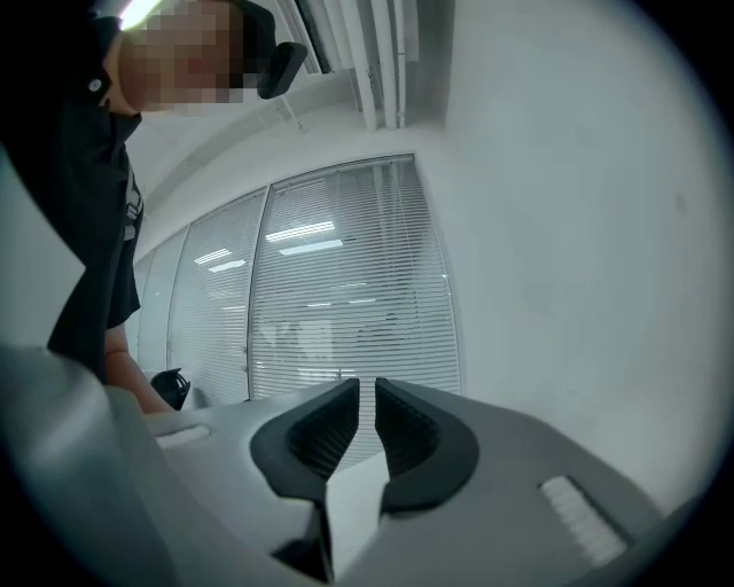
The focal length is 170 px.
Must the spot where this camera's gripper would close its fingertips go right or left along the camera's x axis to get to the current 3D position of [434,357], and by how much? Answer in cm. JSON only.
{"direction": "right", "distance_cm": 27.3}

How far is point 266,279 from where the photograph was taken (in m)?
0.914

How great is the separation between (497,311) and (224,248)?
5.591 ft

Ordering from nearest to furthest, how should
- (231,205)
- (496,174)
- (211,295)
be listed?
(496,174), (211,295), (231,205)

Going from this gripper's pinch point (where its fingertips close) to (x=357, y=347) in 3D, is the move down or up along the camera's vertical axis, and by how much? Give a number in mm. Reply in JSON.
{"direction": "down", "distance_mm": 181}

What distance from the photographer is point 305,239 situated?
3.036ft

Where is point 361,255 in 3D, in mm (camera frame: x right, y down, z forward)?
(-27, -184, 822)

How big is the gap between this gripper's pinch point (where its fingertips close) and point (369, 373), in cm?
64.0

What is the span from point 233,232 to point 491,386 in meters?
1.794

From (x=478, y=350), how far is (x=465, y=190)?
0.754 metres

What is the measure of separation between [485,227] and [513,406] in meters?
0.748

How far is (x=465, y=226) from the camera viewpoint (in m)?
0.694

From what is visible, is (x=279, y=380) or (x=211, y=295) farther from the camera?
(x=211, y=295)

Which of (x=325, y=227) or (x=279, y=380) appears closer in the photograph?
(x=279, y=380)

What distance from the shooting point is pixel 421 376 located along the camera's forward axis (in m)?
0.634

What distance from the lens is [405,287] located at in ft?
2.424

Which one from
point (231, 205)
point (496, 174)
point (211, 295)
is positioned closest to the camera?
point (496, 174)

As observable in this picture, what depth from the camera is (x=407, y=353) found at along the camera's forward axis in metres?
0.670

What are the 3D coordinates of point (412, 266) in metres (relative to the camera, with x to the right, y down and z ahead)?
(0.201, -0.120, 0.755)

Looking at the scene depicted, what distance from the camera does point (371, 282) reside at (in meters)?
0.778

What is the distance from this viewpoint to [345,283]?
0.802 m

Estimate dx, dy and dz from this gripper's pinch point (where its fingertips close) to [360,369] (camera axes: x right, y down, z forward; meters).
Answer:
(-0.021, 0.269, 0.586)

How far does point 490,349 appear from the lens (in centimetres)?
56.0

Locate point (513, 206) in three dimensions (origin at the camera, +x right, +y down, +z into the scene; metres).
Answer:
(0.630, -0.374, 0.571)

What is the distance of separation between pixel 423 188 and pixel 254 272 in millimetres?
1086

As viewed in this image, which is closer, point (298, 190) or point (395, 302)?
point (395, 302)

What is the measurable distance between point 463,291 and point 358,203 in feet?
2.357
